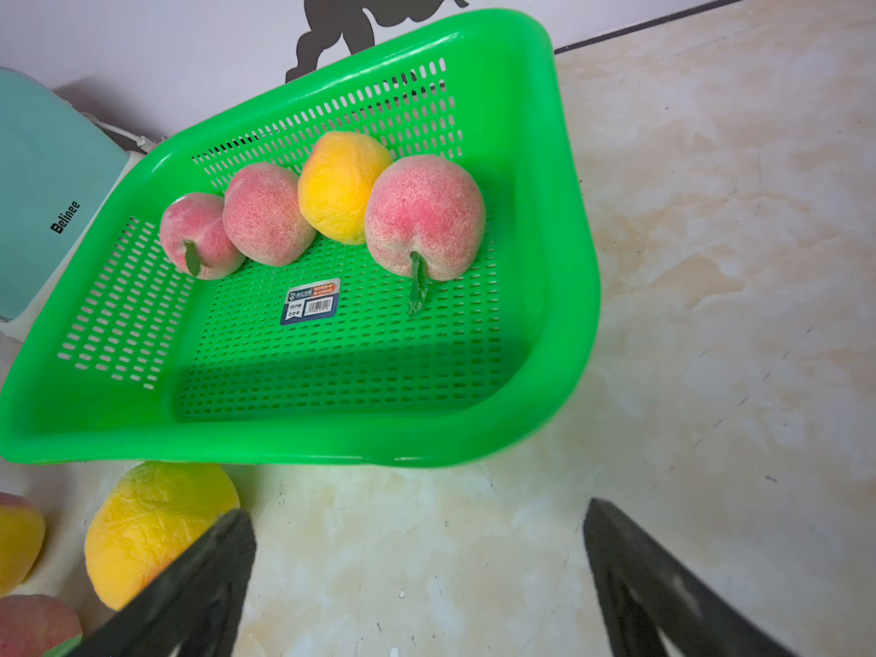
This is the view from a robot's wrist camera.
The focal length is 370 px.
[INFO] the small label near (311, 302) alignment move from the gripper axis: 0.093 m to the left / 0.039 m down
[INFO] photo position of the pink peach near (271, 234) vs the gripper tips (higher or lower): higher
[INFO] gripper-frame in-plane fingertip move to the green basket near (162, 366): 0.233 m to the left / 0.095 m down
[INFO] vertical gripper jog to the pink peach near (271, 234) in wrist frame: 0.013 m up
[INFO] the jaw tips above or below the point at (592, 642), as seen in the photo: above
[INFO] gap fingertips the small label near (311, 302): 0.242 m
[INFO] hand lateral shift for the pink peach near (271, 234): 0.120 m to the left
